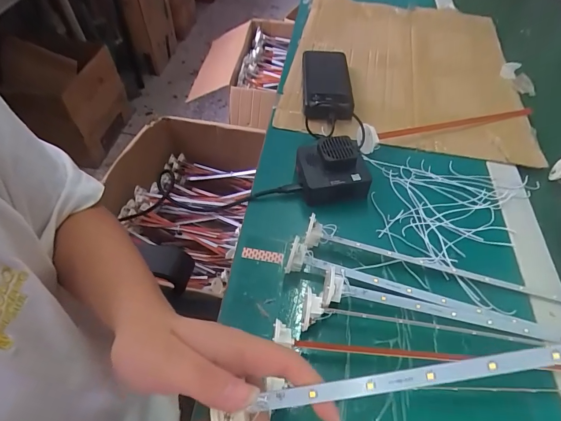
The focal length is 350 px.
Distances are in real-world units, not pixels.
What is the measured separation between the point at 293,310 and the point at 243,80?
4.215ft

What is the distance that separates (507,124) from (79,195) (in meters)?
0.564

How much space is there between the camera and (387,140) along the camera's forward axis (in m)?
0.477

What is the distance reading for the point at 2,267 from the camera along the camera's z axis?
236 millimetres

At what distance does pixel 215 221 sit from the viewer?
1.118m

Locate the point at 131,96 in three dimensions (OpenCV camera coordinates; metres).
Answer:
(-0.850, -0.651, 1.998)

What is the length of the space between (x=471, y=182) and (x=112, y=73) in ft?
5.133

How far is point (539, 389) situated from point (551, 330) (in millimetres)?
66

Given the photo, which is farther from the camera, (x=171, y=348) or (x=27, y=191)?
(x=27, y=191)

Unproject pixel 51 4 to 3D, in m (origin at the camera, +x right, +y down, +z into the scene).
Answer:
(-1.117, -1.008, 1.707)

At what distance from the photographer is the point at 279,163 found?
0.536 m

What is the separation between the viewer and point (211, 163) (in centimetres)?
125.9

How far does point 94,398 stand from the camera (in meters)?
0.318

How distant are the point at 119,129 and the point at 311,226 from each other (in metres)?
1.502

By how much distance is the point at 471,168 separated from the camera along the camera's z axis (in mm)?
459

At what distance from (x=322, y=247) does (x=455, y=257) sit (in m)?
0.144

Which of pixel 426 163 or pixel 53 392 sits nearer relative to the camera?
pixel 53 392

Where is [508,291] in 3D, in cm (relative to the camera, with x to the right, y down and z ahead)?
(23.0, 8.2, 35.3)

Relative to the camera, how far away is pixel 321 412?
20.1 centimetres

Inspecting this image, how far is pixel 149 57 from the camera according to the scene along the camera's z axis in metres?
2.086

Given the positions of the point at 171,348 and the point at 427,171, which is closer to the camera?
the point at 171,348

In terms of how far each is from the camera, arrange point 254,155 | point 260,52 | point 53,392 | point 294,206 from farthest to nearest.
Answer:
point 260,52 → point 254,155 → point 294,206 → point 53,392

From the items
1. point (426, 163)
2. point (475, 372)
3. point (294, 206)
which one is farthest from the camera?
point (426, 163)
